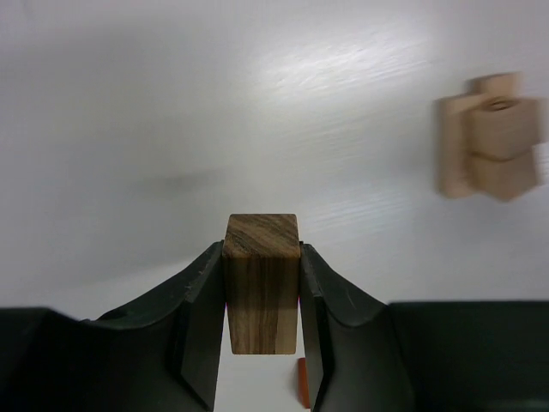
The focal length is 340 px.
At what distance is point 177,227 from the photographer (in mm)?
248

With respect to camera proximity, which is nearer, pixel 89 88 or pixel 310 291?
pixel 310 291

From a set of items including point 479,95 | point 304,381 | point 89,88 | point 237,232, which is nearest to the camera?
point 237,232

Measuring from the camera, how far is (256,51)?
212 millimetres

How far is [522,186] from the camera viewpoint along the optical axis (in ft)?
0.744

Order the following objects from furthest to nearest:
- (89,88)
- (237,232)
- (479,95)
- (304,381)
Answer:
(304,381) > (479,95) > (89,88) > (237,232)

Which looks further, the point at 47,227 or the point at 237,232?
the point at 47,227

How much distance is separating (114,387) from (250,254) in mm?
73

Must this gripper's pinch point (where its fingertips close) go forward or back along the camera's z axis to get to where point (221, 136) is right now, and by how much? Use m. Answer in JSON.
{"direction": "forward", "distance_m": 0.079}

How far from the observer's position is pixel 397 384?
38 millimetres

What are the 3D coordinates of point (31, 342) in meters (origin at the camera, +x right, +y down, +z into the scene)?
(-0.026, 0.014, 0.035)

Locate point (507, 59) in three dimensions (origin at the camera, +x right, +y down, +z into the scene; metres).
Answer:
(0.164, -0.105, 0.237)

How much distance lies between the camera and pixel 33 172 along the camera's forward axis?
0.718 ft

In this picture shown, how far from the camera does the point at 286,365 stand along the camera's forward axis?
1.031 feet

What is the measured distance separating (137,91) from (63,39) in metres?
0.048

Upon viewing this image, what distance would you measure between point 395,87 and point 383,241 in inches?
4.78

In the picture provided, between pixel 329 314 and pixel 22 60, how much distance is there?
23.1 cm

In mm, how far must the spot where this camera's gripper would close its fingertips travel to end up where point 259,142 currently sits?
105

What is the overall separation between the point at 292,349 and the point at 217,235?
0.123m

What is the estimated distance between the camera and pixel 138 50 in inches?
7.95

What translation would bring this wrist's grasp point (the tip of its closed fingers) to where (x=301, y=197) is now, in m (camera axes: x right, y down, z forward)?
(0.025, -0.025, 0.104)

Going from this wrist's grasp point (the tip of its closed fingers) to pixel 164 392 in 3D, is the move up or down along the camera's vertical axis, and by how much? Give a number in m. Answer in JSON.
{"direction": "down", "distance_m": 0.020}

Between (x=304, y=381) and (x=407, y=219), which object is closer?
(x=407, y=219)

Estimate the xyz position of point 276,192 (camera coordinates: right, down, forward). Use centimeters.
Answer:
(-0.1, -1.0, 24.9)

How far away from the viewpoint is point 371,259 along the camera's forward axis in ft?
0.931

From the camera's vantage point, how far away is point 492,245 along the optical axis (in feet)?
0.975

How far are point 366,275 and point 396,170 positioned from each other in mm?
94
